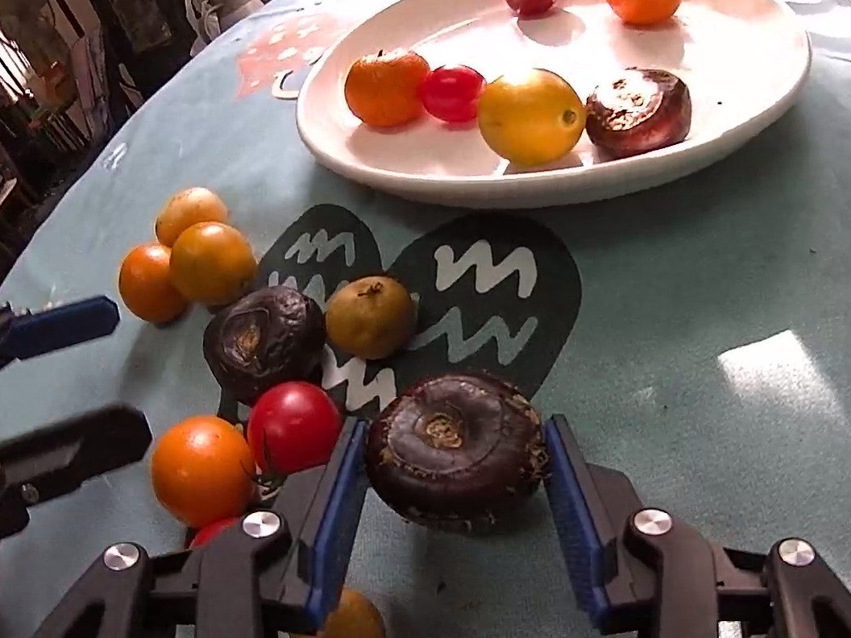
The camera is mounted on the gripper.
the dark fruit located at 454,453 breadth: 4cm
